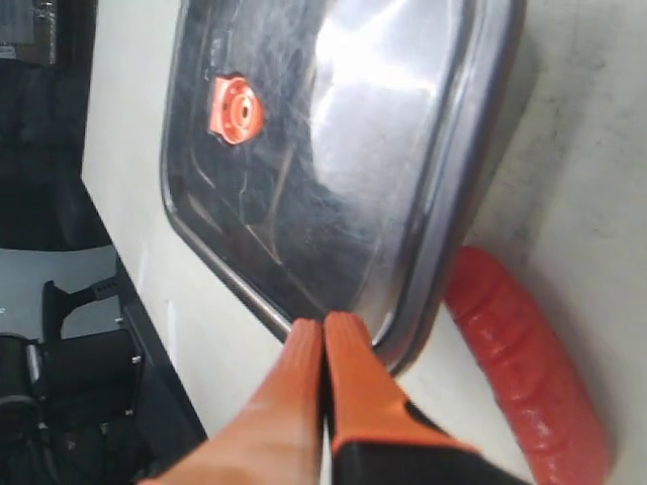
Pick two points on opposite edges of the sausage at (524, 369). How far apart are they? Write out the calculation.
Real span ≈ 2.7 cm
Endpoints: (491, 386), (564, 349)
Span in pixels = √((564 − 491)² + (386 − 349)²) = 82 px
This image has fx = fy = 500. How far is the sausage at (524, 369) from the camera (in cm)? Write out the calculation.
Distance = focal length × real span ÷ span in pixels = 500 × 2.7 ÷ 82 = 16.5 cm
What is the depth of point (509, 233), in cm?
19.8
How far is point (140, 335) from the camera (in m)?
0.54
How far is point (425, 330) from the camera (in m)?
0.14
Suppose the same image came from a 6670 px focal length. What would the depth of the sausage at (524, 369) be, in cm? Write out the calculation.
Distance = focal length × real span ÷ span in pixels = 6670 × 2.7 ÷ 82 = 219.6 cm
